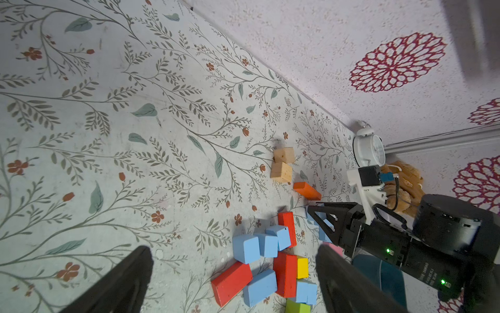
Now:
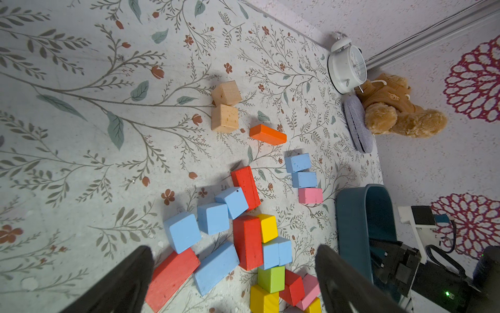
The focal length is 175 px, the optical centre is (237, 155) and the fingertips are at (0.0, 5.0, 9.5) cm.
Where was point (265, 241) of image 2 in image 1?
[298, 278]
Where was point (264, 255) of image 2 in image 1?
[297, 289]
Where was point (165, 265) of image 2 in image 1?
[232, 271]
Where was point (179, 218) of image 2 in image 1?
[248, 238]
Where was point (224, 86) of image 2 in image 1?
[286, 150]
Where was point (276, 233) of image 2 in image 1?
[307, 274]
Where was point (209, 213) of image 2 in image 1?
[266, 240]
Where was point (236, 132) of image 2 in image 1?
[285, 183]
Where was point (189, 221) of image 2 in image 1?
[255, 242]
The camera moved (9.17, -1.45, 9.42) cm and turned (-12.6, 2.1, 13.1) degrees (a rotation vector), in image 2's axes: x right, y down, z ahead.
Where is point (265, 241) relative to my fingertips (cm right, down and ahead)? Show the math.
Same point in image 1: (298, 278)
Lens distortion: small
Without the rotation = (298, 278) rotated by (12.6, -2.1, -13.1) degrees = (304, 213)
Shift in x = 304 − 265 = 39 px
Pixels from centre = 304 − 237 = 67 px
Depth = (focal length × move right − pixels from centre × move ahead) / shift = (175 × 9.17 − 67 × 9.42) / 39 = (1604.75 − 631.14) / 39 = 973.61 / 39 = 25.0 cm
Right of the camera ≈ 4.0 cm
Down from the camera ≈ 11.7 cm
From the fingertips = (right, down, depth) − fingertips = (4.0, 11.7, 25.0) − (0.0, 5.0, 9.5) = (4.0, 6.7, 15.5) cm
Between the fingers? no
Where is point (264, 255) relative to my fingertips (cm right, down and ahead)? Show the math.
Same point in image 1: (297, 289)
Lens distortion: small
Without the rotation = (297, 289) rotated by (12.6, -2.1, -13.1) degrees = (304, 222)
Shift in x = 304 − 264 = 40 px
Pixels from centre = 304 − 237 = 67 px
Depth = (focal length × move right − pixels from centre × move ahead) / shift = (175 × 9.17 − 67 × 9.42) / 40 = (1604.75 − 631.14) / 40 = 973.61 / 40 = 24.3 cm
Right of the camera ≈ 3.8 cm
Down from the camera ≈ 13.1 cm
From the fingertips = (right, down, depth) − fingertips = (3.8, 13.1, 24.3) − (0.0, 5.0, 9.5) = (3.8, 8.1, 14.8) cm
Between the fingers? no
